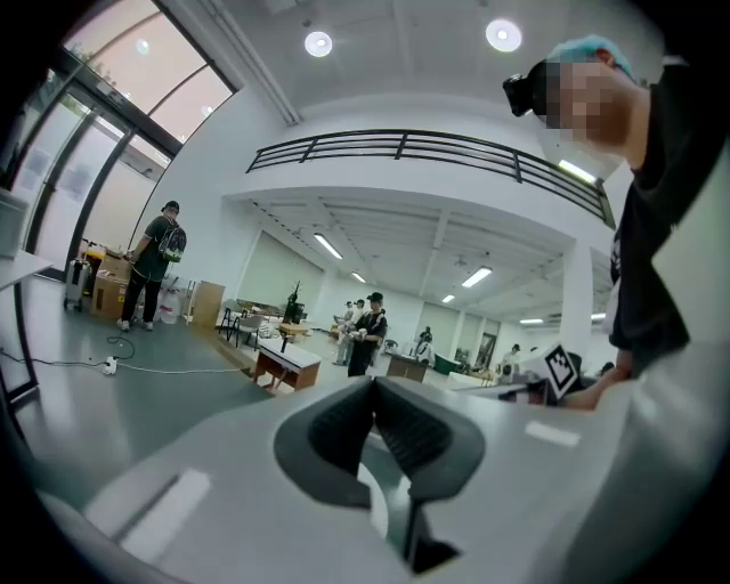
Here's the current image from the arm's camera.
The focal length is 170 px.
quick check: the surface at (413, 339) or the surface at (407, 148) closer to cam?
the surface at (407, 148)
Find the depth of the surface at (211, 288).
roughly 8.9 feet
From the camera's point of view, which is nearer: the surface at (264, 168) or the surface at (251, 387)?
the surface at (251, 387)
Is the surface at (229, 179) further back in the scene than the surface at (365, 177)? Write 1 for yes and 0 for no.
1
How far is the surface at (413, 339) located from the surface at (211, 288)?
roughly 19.6 feet
Kindly provide the distance between the surface at (229, 179) and the surface at (264, 168).
roughly 2.4 feet
